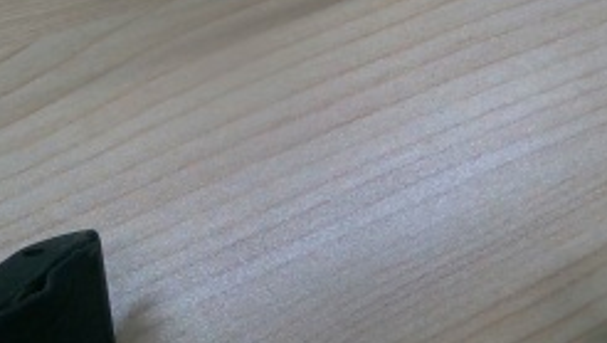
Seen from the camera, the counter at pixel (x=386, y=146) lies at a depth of 12 centimetres.
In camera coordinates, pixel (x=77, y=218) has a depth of 11 centimetres.
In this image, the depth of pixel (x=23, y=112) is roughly 12 centimetres.
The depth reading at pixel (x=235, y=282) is 10 centimetres.
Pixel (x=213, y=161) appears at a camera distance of 11 centimetres.
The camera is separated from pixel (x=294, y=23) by 13 centimetres.
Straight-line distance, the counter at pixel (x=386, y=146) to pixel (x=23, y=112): 8 centimetres.
